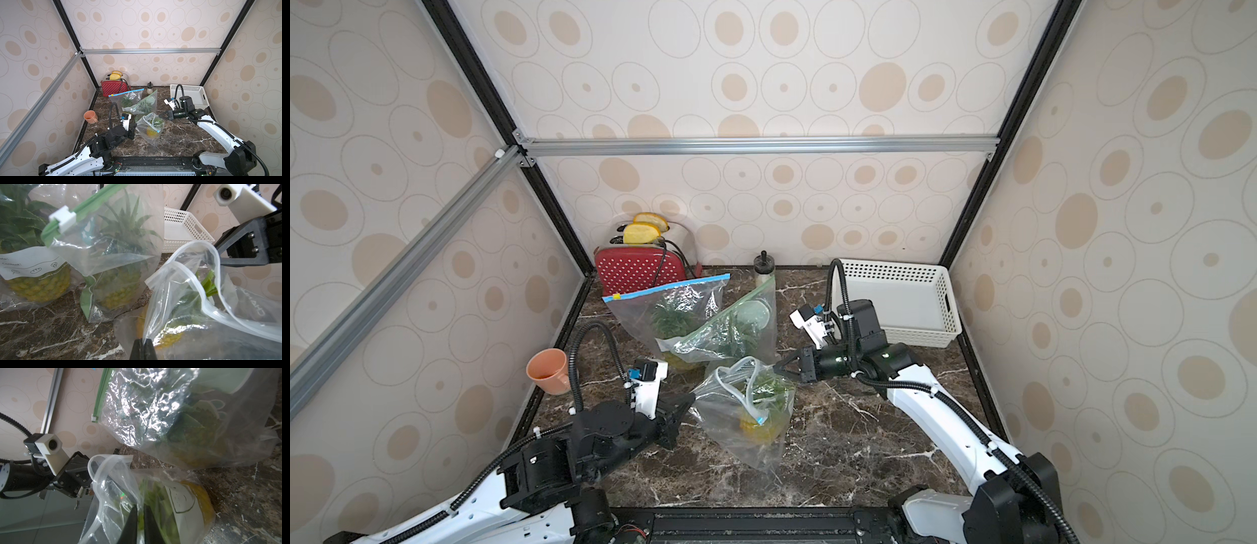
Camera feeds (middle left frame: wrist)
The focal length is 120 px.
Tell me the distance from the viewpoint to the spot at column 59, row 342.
252mm
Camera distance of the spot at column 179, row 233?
715mm
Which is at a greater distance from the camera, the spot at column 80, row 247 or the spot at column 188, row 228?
The spot at column 188, row 228
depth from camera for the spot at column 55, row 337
255mm
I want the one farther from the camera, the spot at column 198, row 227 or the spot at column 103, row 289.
The spot at column 198, row 227
